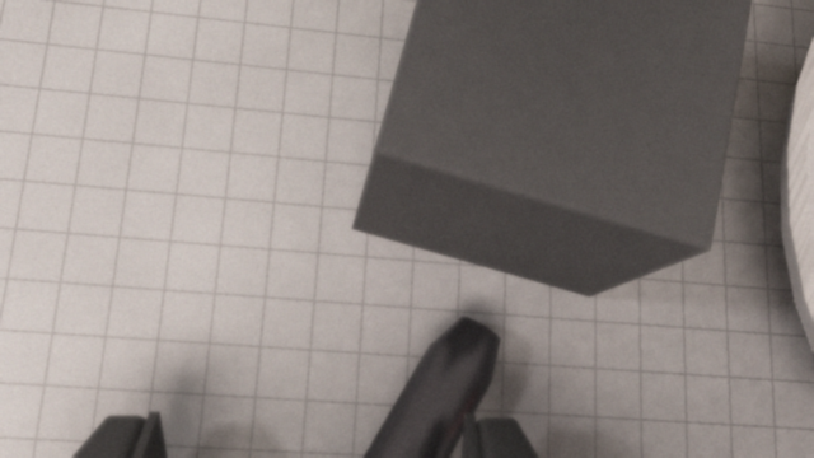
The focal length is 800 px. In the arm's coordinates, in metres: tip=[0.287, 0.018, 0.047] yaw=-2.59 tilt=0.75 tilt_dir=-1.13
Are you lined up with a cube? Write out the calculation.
Cube: pixel (558, 135)
Where the gripper would land if lowered straight down: (313, 448)
Offset right in the image ≈ 0.028 m
Offset up in the image ≈ 0.040 m
Image right, in the arm's axes = (cos(yaw), sin(yaw)) = (cos(-2.59), sin(-2.59)) = (-0.852, -0.524)
Image up, in the arm's axes = (-sin(yaw), cos(yaw)) = (0.524, -0.852)
Move = offset right × image right + offset up × image up = 0.028 × (-0.852, -0.524) + 0.040 × (0.524, -0.852) = (-0.003, -0.049) m
Target = tip + move = (0.287, 0.018) + (-0.003, -0.049) = (0.284, -0.031) m
Distance to move = √((-0.003)² + (-0.049)²) = 0.049 m
Lined up (within 0.02 m)? 0.049 ≥ 0.02, so no
